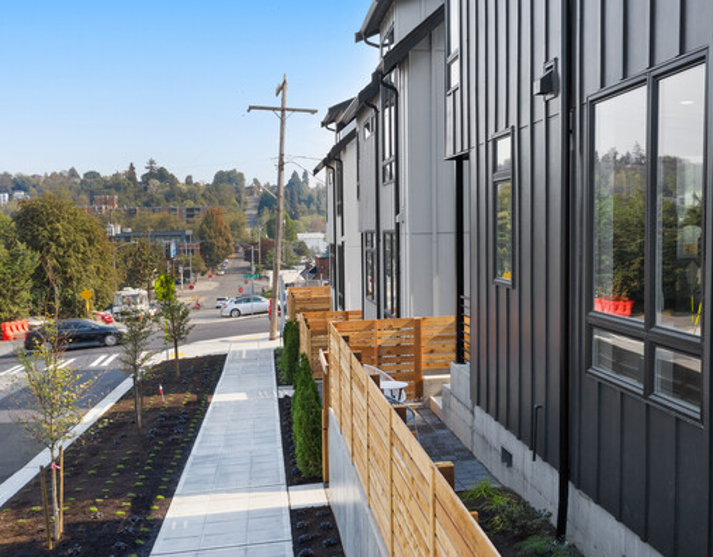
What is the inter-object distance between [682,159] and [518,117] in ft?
9.46

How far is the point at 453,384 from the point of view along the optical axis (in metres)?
10.1

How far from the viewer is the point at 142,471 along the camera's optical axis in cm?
1026

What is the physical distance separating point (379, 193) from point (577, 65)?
10156 mm

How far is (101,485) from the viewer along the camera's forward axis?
964cm

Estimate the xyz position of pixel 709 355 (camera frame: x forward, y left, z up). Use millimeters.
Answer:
(3802, -2190, -474)

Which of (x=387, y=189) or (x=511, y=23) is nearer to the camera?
(x=511, y=23)

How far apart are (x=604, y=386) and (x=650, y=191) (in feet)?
5.46

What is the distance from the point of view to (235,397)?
1560 centimetres

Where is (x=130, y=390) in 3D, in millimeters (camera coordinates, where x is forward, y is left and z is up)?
(17315, 6288, -3100)

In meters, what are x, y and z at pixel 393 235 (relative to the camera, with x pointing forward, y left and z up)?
(14.13, -0.84, 0.99)

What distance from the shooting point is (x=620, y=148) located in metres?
4.88

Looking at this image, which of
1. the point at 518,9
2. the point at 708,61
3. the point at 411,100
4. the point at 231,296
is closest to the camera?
the point at 708,61

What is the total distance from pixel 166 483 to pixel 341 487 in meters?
3.58

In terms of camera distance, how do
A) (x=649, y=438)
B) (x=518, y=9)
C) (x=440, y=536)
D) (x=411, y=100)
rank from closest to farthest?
(x=440, y=536) < (x=649, y=438) < (x=518, y=9) < (x=411, y=100)

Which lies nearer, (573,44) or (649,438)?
(649,438)

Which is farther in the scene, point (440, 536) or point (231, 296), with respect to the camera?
point (231, 296)

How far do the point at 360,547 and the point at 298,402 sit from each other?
14.1 ft

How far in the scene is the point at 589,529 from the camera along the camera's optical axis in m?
5.36

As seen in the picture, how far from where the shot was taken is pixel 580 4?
212 inches

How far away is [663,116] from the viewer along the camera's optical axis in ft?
14.2

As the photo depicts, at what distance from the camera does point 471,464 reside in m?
8.27

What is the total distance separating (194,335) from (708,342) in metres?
28.8
